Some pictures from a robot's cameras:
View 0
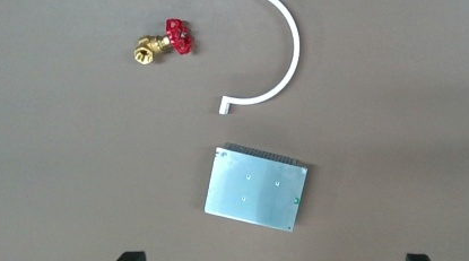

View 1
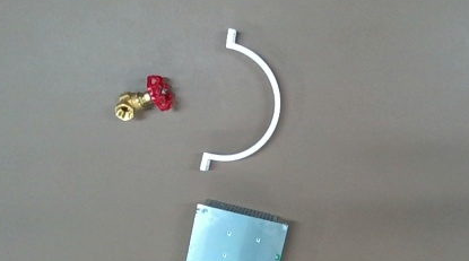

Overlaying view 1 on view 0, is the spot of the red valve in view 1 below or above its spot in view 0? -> below
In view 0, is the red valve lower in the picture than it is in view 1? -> no
